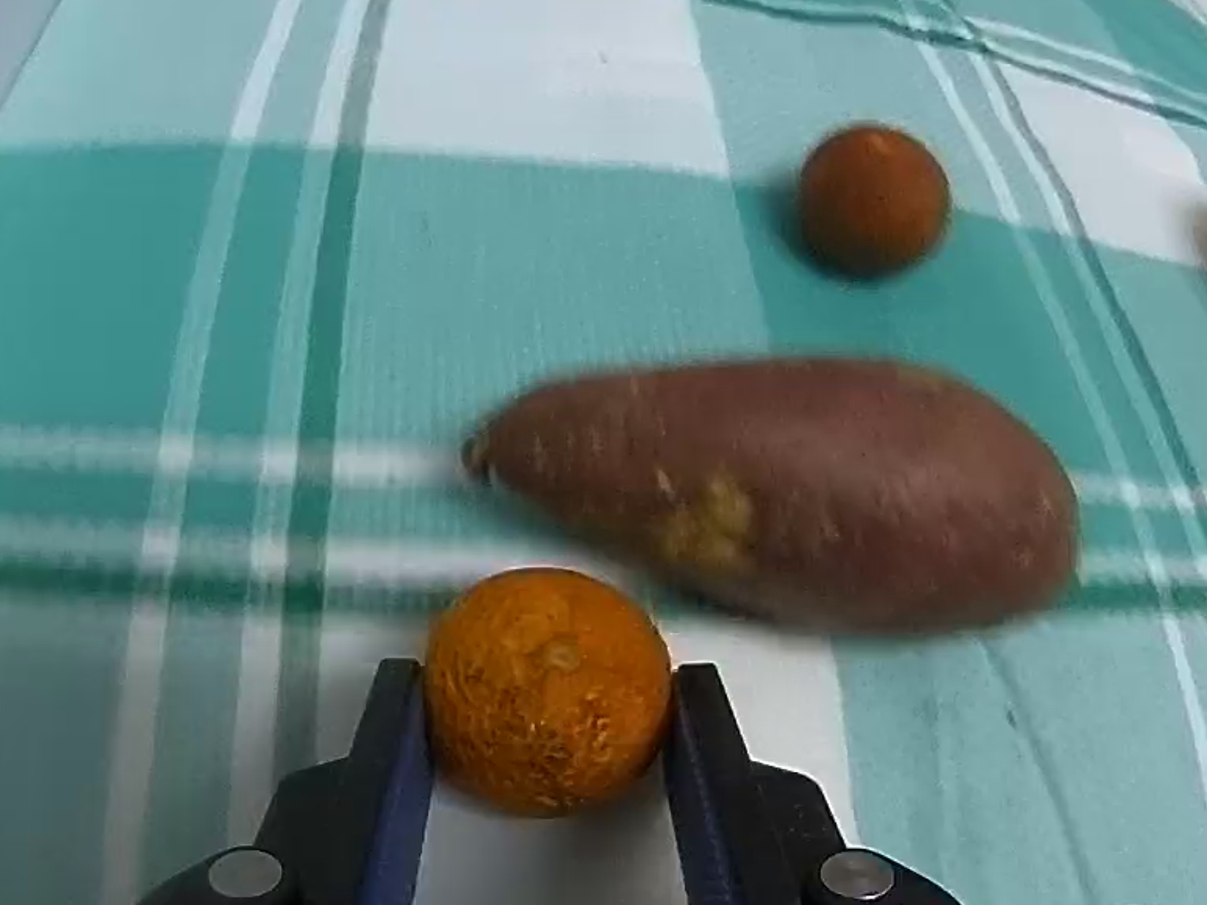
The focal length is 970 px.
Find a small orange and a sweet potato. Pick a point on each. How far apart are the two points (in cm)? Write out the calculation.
Small orange: at (549, 676), depth ≈ 10.5 cm
Sweet potato: at (791, 491), depth ≈ 12.0 cm
Difference across the image ≈ 3.7 cm
Depth difference = 12.0 - 10.5 = 1.5 cm
Distance = √(difference across the image² + depth difference²) = √(3.7² + 1.5²) = 4.0 cm
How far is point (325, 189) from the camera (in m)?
0.180
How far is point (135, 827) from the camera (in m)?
0.112
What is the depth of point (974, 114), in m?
0.230
